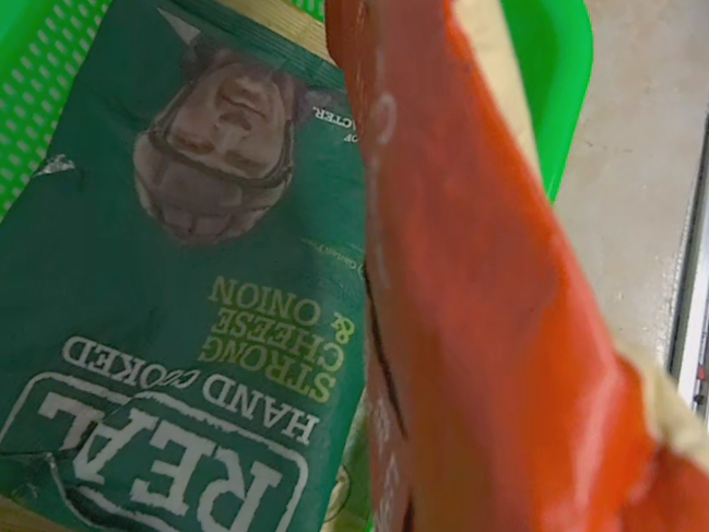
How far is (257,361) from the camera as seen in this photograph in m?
0.34

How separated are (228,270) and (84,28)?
13.9 cm

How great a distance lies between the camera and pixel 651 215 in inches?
16.10

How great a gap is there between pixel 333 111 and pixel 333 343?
4.56 inches

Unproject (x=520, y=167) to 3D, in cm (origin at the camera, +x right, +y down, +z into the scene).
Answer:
(1.8, -1.0, 7.4)

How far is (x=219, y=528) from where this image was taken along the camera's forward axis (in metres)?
0.32

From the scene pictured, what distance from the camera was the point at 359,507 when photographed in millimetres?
357

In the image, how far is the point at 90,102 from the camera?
0.38m

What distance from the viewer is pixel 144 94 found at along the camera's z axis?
37.4 centimetres

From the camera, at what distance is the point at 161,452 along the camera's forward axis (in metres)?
0.33

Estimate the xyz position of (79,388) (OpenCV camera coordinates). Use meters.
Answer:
(-0.115, 0.047, 0.335)

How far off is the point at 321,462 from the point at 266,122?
157mm

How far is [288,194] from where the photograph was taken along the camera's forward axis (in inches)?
14.36

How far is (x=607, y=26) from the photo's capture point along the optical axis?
1.449ft

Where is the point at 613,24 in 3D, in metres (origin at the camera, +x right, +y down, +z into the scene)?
(0.167, -0.144, 0.442)
